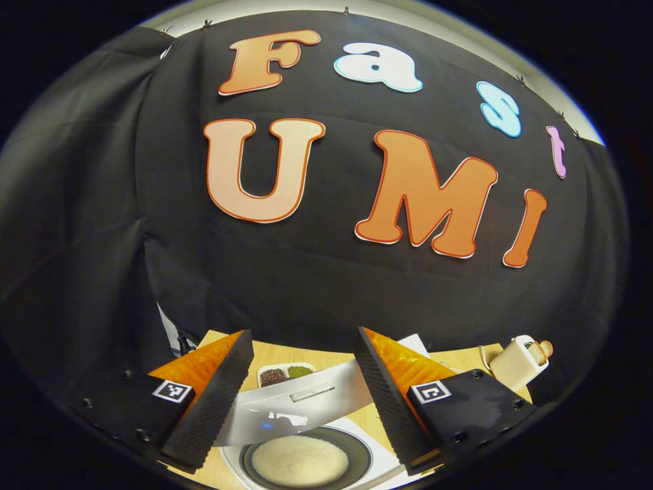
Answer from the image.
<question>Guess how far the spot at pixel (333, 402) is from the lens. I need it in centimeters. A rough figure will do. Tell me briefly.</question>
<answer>The spot at pixel (333, 402) is at a depth of 11 cm.</answer>
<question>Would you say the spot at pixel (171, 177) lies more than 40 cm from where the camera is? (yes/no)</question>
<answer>yes</answer>
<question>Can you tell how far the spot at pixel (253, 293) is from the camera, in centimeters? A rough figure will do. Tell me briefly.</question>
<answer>The spot at pixel (253, 293) has a depth from the camera of 63 cm.</answer>
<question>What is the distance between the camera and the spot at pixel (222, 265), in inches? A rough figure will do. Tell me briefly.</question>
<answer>In camera coordinates, the spot at pixel (222, 265) has a depth of 24 in.</answer>
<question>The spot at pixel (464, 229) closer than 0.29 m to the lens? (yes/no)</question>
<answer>no</answer>
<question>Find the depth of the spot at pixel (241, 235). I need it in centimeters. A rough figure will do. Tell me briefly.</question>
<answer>The z-distance from the camera to the spot at pixel (241, 235) is 56 cm.</answer>
